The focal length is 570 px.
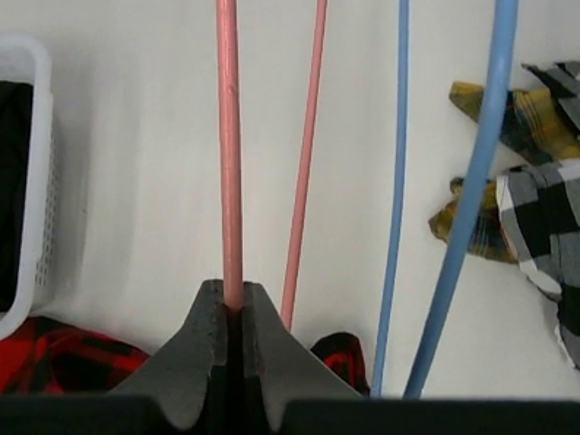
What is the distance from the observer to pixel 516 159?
1.633 feet

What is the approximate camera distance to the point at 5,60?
19.08 inches

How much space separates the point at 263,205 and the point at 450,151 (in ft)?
0.559

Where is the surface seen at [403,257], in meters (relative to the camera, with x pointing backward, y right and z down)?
(-0.492, 0.095, 0.034)

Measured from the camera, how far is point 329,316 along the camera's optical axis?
48.6 cm

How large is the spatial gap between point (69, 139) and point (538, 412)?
22.86 inches

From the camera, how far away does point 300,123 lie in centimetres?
53.5

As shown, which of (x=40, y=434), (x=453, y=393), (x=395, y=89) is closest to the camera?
(x=40, y=434)

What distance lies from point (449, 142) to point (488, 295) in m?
0.137

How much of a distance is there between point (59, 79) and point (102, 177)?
125 mm

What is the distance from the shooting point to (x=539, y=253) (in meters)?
0.408

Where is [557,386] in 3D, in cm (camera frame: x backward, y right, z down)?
(-45.5, 20.5, 13.0)

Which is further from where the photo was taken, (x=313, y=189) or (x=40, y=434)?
(x=313, y=189)

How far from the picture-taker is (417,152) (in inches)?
20.29

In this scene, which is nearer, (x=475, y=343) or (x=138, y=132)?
(x=475, y=343)

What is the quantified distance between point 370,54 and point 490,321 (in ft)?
0.861

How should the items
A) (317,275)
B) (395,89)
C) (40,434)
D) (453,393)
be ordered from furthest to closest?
(395,89) > (317,275) > (453,393) > (40,434)

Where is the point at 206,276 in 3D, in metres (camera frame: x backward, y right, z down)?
(-0.506, -0.075, 0.053)

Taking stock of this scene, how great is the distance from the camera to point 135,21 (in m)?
0.587

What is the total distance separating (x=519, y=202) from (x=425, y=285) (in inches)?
4.19

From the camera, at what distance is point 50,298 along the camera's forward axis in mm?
516

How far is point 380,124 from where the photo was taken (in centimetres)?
52.6

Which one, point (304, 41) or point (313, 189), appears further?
point (304, 41)
